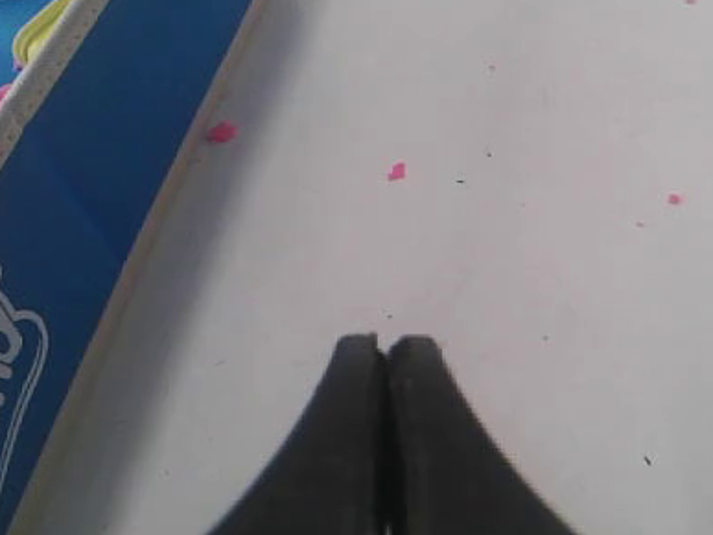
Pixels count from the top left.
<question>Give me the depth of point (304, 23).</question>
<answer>Roughly 15.8 inches.</answer>
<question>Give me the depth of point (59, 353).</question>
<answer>Roughly 11.7 inches.</answer>
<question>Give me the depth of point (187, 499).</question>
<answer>Roughly 10.6 inches.</answer>
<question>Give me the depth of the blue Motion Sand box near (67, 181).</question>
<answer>Roughly 11.7 inches.</answer>
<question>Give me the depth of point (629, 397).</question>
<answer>Roughly 9.8 inches.</answer>
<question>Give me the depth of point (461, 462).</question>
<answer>Roughly 3.4 inches.</answer>
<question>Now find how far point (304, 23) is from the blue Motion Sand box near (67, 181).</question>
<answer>Roughly 5.9 inches.</answer>
